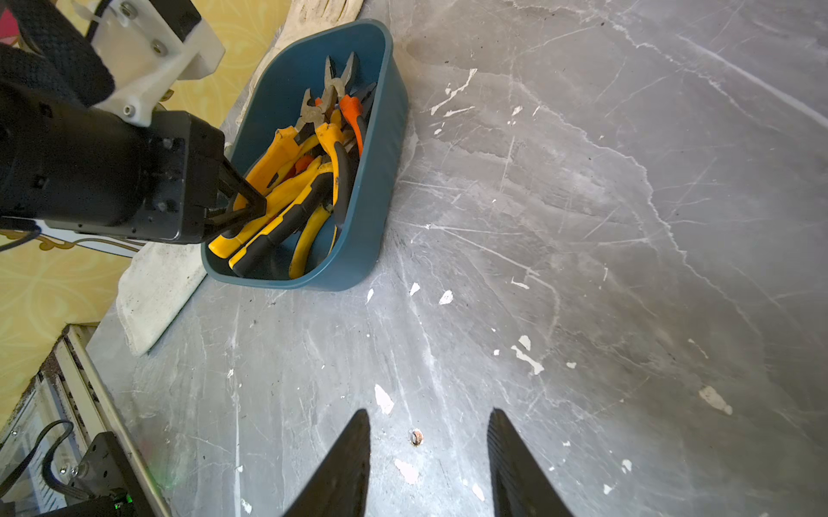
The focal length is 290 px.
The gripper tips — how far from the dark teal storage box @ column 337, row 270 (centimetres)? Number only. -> 14.5
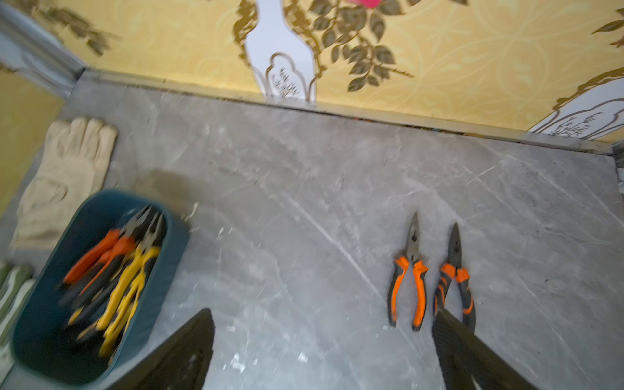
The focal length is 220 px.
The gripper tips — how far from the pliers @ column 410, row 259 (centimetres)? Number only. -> 30.5
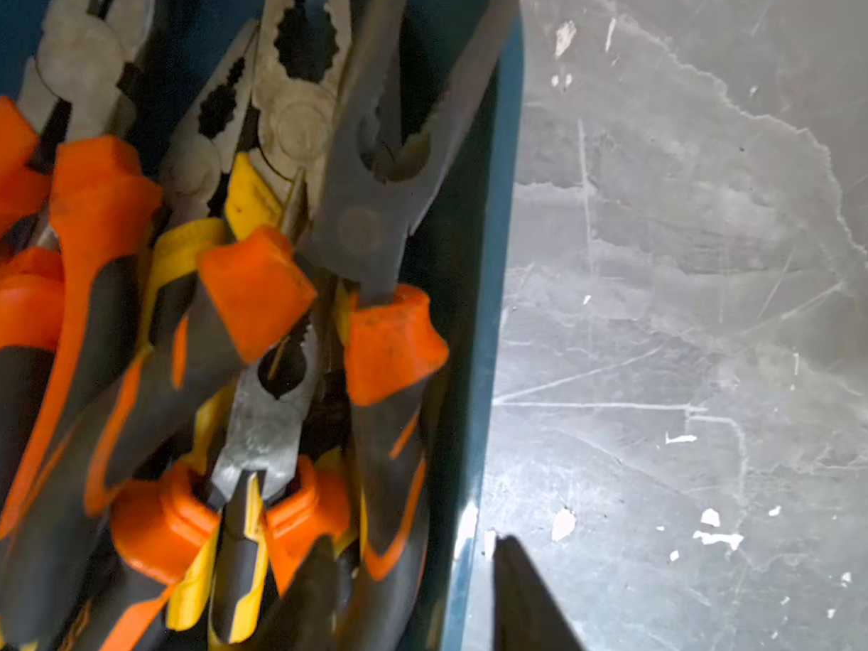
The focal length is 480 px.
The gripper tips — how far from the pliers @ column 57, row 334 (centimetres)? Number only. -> 9.7
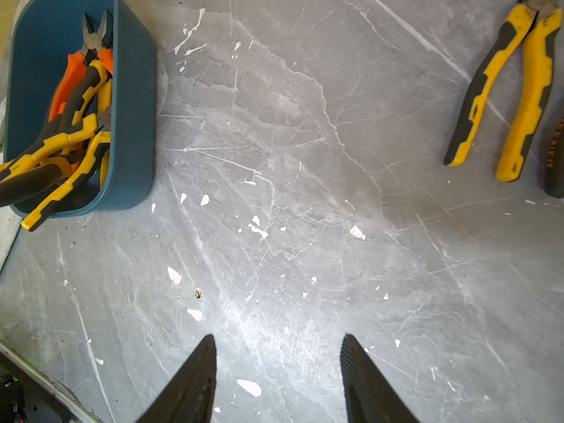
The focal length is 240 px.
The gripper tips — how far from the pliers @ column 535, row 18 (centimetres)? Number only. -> 29.4
